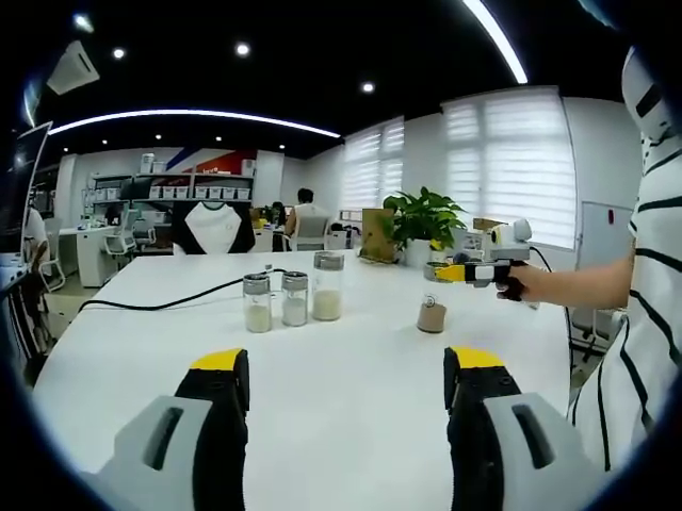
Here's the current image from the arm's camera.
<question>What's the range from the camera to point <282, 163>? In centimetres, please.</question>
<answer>504.1 cm</answer>
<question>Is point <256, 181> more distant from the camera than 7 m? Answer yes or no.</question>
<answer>No</answer>
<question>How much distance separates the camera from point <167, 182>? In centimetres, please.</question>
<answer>349.1 cm</answer>
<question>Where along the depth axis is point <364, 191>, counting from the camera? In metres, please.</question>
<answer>3.834 m</answer>
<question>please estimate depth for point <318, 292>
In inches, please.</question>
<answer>15.5 in</answer>
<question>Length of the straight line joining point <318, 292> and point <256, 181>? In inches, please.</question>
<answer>199.0 in</answer>
